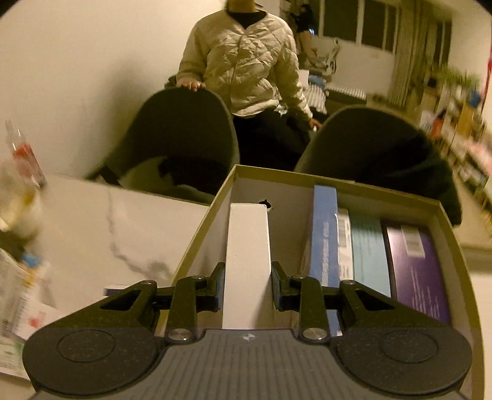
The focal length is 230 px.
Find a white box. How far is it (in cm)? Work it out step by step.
Position in the image: (247, 246)
Edge pixels: (226, 266), (270, 266)
Size in pixels = 270 - 226 = 44 px
True size ≈ 2.4 cm
Depth = focal length × true size / size in pixels = 230 × 2.4 / 44 = 12.5 cm
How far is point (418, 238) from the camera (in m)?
0.176
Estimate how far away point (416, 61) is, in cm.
254.6
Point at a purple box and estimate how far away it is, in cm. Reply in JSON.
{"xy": [415, 265], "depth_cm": 15.6}
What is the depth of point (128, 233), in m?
0.285
